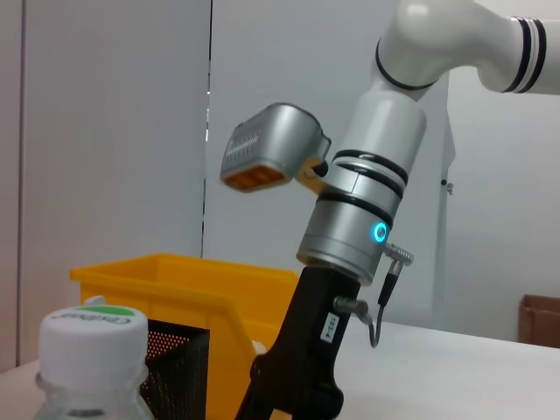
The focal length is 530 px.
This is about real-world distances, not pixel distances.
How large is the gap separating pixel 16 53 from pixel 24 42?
1.8 cm

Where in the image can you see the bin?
(176, 281)

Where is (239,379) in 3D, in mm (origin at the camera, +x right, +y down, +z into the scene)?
(-29, 139, 446)

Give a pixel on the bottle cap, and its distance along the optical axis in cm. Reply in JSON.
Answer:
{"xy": [92, 346], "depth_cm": 18.2}

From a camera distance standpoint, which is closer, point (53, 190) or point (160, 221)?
point (53, 190)

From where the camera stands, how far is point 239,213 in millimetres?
931

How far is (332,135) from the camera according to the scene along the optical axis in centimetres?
87.8

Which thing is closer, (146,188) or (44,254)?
(44,254)

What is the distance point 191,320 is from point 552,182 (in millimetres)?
1357

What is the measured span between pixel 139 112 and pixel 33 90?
7.47 inches

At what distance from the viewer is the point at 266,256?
3.024 feet

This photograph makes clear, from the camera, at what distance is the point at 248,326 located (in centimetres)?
58.3

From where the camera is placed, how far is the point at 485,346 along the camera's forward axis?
0.739 m

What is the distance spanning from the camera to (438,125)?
2.724ft

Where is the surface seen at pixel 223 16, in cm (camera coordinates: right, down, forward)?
(-8.7, -33.8, 92.3)

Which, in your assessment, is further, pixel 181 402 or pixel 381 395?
pixel 381 395

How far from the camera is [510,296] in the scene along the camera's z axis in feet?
5.093

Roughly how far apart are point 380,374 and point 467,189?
1.094m

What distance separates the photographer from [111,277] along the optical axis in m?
0.494
